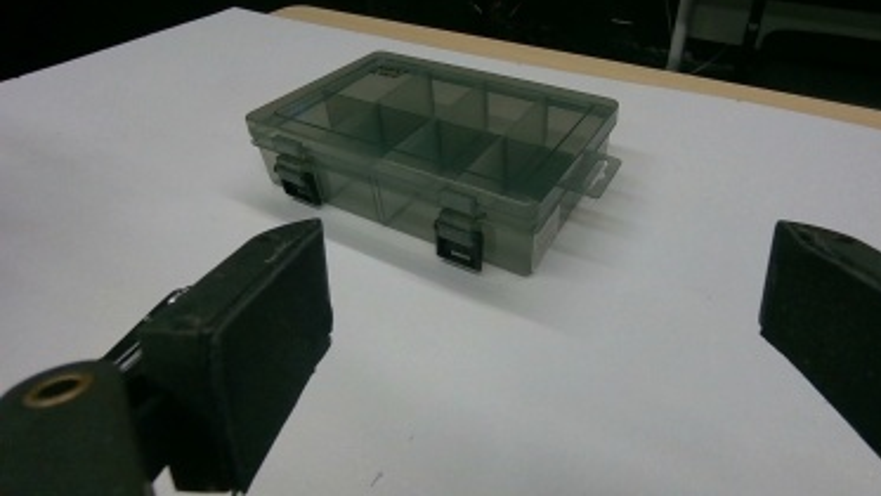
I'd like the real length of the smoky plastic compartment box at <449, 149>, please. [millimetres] 213 mm.
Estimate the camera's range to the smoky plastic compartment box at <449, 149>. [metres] 0.33 m.
